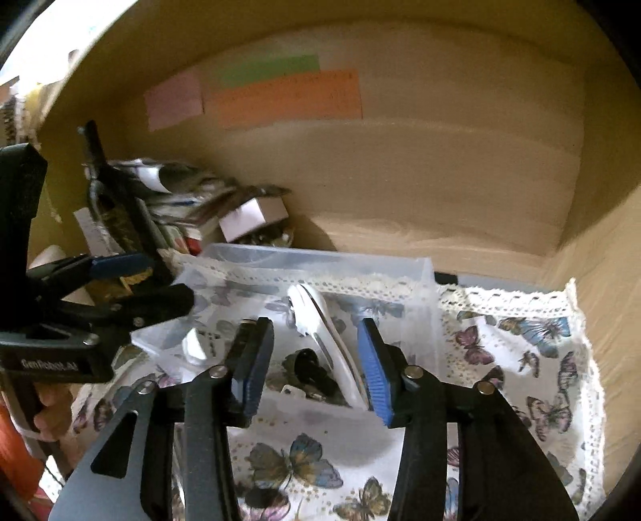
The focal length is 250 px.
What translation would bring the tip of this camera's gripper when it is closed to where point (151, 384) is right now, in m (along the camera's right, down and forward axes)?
(-0.057, 0.004, -0.065)

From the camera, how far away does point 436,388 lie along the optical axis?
0.07m

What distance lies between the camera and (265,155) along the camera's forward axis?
0.32 m

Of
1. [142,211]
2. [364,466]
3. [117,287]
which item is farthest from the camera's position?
[117,287]

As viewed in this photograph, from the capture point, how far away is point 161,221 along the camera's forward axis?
29.0 cm

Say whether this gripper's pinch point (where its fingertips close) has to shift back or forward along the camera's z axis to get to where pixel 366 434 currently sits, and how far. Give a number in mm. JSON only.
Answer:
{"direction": "forward", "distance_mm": 37}

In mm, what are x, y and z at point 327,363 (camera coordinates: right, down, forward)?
(12, 95, 228)

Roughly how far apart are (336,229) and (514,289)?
27.0 cm

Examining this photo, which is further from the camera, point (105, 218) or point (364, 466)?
point (105, 218)

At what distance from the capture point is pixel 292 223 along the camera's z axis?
14.76 inches

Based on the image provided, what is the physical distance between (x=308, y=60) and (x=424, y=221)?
10.10 inches

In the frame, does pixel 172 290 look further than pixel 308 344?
No

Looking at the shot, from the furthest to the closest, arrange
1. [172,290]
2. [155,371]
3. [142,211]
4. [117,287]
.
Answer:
[117,287] > [142,211] > [155,371] > [172,290]

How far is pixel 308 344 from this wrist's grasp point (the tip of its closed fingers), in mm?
128

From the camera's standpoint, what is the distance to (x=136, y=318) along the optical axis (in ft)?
0.30

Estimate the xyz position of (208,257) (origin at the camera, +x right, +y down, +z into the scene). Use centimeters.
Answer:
(-12.8, -1.0, 28.2)

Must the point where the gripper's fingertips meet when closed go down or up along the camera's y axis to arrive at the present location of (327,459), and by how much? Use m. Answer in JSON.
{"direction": "down", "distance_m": 0.116}

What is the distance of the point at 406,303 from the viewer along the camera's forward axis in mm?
272

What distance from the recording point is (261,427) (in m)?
0.18

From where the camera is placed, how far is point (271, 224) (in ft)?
1.07

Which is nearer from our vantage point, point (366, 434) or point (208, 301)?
point (366, 434)

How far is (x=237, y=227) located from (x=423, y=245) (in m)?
0.26

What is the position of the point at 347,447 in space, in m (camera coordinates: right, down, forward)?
(0.026, 0.146, 0.159)

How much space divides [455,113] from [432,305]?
218mm

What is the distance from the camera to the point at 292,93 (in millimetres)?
255

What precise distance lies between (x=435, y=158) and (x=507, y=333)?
22.4cm

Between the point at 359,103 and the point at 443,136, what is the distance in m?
0.11
